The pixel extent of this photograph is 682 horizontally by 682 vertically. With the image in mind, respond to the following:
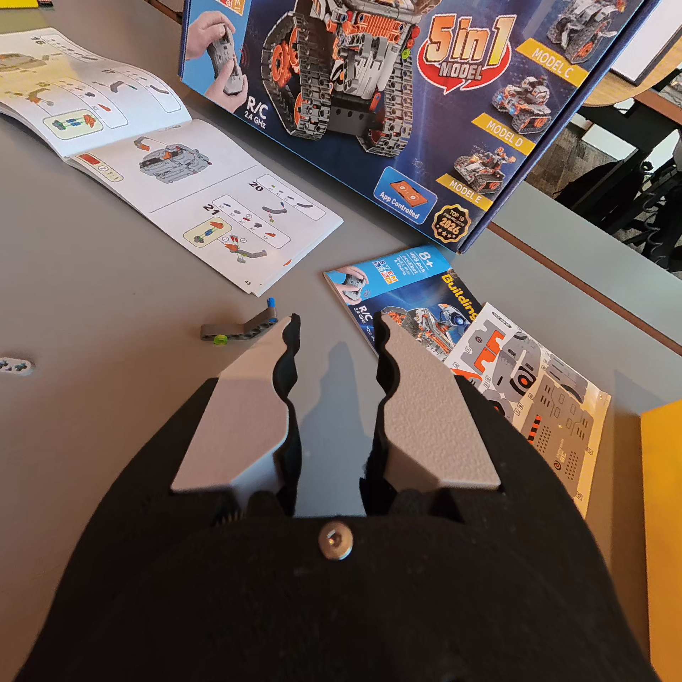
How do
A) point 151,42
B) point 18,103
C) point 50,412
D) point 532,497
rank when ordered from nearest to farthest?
1. point 532,497
2. point 50,412
3. point 18,103
4. point 151,42

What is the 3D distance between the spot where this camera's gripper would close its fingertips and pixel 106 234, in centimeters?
17.9

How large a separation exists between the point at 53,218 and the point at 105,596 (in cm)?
24.9

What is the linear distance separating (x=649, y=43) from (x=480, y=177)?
0.503ft

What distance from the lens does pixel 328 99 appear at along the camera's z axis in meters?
0.239

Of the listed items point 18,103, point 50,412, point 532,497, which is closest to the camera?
point 532,497

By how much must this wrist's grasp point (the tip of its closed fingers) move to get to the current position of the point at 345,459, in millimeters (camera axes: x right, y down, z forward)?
(4, 83, 15)

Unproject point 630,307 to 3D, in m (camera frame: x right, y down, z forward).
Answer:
(0.338, -0.039, 0.334)

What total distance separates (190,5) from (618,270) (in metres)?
0.542

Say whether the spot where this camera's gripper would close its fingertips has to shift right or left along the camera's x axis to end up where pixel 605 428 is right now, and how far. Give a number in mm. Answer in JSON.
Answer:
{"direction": "right", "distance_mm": 217}

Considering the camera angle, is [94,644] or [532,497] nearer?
[94,644]

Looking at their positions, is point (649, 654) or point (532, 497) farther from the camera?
point (649, 654)

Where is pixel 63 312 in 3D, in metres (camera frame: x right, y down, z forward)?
(-0.162, -0.016, 0.167)

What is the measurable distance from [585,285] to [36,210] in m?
0.510

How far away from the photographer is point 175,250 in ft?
0.682

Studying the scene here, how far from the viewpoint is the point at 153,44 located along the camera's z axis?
0.339m

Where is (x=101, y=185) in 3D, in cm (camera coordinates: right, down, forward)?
(-18.3, -11.9, 21.9)

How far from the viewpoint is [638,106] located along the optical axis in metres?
1.011

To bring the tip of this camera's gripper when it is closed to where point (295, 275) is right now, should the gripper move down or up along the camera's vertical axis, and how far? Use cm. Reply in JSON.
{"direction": "up", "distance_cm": 3.8}

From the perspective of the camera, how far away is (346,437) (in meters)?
0.175

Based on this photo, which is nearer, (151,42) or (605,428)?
(605,428)

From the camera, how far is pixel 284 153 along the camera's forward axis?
0.988 feet

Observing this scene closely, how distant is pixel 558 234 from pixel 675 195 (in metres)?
1.717

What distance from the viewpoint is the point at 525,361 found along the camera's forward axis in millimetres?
244

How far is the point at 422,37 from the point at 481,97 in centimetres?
6.0

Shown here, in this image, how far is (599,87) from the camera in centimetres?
23.5

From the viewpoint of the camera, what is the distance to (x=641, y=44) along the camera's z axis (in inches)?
8.50
